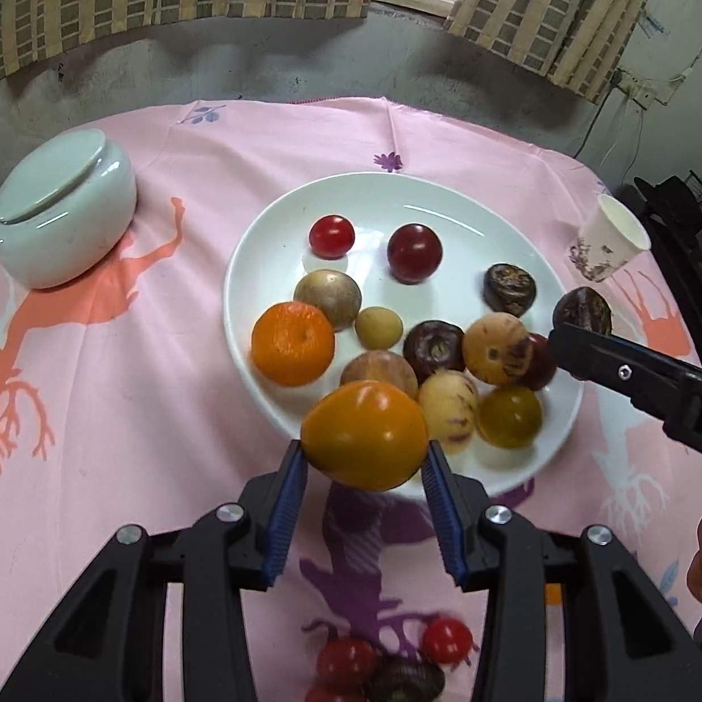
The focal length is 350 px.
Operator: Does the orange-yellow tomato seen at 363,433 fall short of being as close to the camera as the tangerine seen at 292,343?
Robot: No.
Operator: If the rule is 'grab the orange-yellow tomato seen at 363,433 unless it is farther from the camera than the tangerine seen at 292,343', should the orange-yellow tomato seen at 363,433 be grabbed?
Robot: Yes.
